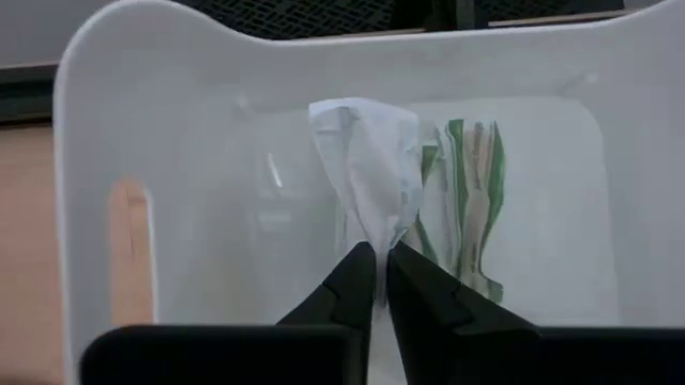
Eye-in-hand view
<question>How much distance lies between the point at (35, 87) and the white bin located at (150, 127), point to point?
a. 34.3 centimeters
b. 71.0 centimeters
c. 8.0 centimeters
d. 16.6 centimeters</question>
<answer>c</answer>
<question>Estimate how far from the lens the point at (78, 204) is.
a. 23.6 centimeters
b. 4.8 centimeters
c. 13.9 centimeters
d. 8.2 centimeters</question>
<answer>d</answer>
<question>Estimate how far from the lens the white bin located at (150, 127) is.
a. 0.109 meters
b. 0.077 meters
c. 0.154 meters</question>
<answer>a</answer>
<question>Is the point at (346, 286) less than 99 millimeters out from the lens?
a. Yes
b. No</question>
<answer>a</answer>
